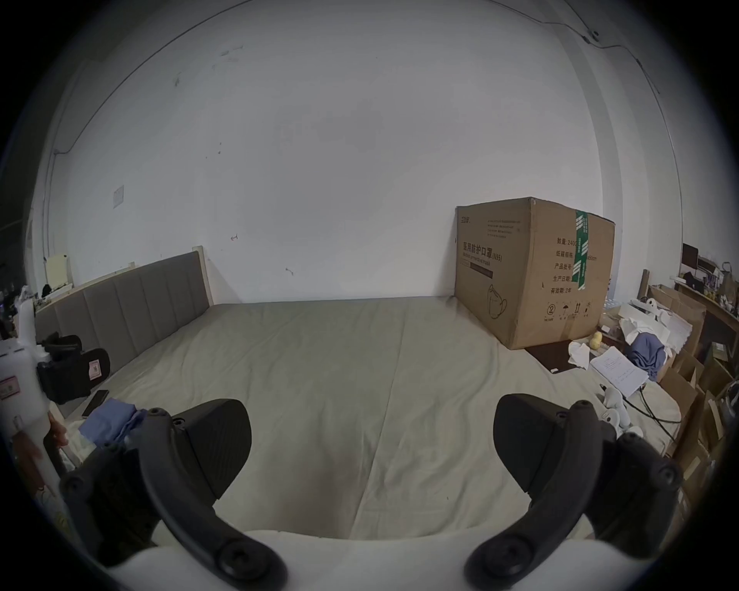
- Does the camera see pixel x=212, y=152 at a greater distance than pixel x=453, y=404? Return a boolean.
- True
- At what distance from the camera does pixel x=325, y=358 appear? Report lengths in meters.
- 0.643 meters.
- So is pixel x=239, y=189 further from the camera than 2 meters, would you say? Return a boolean.
- False
- What's the depth of pixel x=380, y=483 in this frame? Report lengths in meters.
- 0.273 meters.
- Estimate the distance that separates pixel x=453, y=404 and pixel x=380, y=483. Report lengths in meters.
- 0.246 meters.
- For this image, determine the depth of pixel x=470, y=392. Report lengths in meters.
- 0.467 meters.
- How far is pixel x=251, y=262 from where the picture was taken? Report lengths in meters.
- 1.135 meters.
